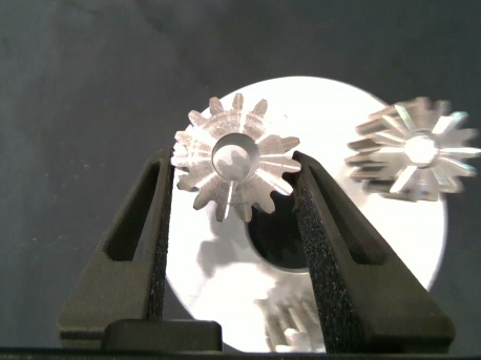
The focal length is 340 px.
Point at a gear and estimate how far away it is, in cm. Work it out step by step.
Location: (235, 162)
Endpoints: (194, 111), (275, 208)
Span in pixels = √((275 − 194)² + (208 − 111)²) = 126 px
True span ≈ 4.0 cm
Distance from the camera = focal length × true span ÷ span in pixels = 340 × 4.0 ÷ 126 = 10.8 cm
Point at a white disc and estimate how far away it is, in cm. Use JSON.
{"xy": [221, 276], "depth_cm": 16.7}
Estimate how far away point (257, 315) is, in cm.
16.5
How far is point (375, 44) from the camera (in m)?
0.173
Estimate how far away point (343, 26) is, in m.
0.173
